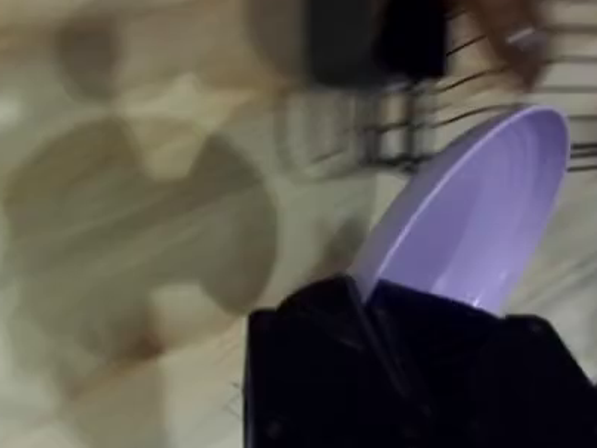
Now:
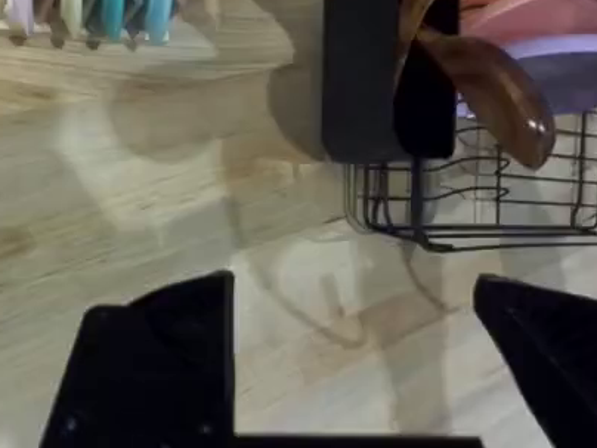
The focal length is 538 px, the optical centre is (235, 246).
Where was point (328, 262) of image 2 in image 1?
[323, 204]
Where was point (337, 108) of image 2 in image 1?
[316, 28]
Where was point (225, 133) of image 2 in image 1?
[193, 67]
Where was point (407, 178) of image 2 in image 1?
[411, 101]
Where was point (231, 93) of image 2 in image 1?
[197, 19]
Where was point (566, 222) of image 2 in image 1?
out of view
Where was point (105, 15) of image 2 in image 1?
out of view
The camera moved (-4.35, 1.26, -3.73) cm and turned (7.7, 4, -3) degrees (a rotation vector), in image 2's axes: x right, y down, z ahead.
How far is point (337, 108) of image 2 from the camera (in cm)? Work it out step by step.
Same point in image 1: (316, 28)
Lens distortion: small
With the camera's turn undone = (316, 28) rotated by (-7.7, -4, 3) degrees = (284, 113)
Shift in x = 284 - 337 = -53 px
Pixels from centre = 284 - 235 = 49 px
Depth = (focal length * move right - pixels from centre * move ahead) / shift = (538 * (-4.35) - 49 * (-3.73)) / (-53) = (-2340.3 - (-182.77)) / (-53) = -2157.53 / (-53) = 40.7 cm
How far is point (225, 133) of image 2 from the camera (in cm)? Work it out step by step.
Same point in image 1: (193, 67)
Lens distortion: small
With the camera's turn undone = (193, 67) rotated by (-7.7, -4, 3) degrees = (164, 140)
Shift in x = 164 - 225 = -61 px
Pixels from centre = 164 - 235 = -71 px
Depth = (focal length * move right - pixels from centre * move ahead) / shift = (538 * (-4.35) - (-71) * (-3.73)) / (-61) = (-2340.3 - 264.83) / (-61) = -2605.13 / (-61) = 42.7 cm
